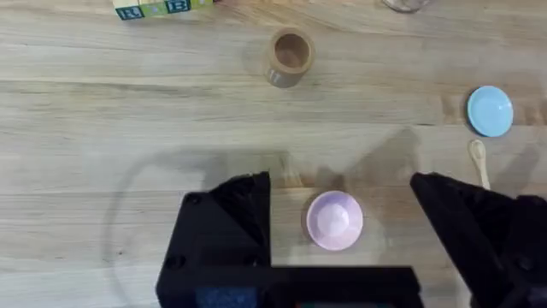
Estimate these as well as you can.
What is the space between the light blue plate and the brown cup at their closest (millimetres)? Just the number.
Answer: 261
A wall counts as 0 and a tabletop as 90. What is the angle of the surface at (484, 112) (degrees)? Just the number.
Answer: 89
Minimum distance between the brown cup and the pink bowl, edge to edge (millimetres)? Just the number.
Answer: 150
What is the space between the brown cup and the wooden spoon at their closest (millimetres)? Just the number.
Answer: 283
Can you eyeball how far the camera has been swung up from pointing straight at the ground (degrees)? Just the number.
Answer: 11
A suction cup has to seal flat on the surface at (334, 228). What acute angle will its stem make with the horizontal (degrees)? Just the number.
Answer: 88
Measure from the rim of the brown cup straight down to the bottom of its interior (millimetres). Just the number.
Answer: 44
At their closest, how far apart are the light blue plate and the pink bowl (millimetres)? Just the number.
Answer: 221
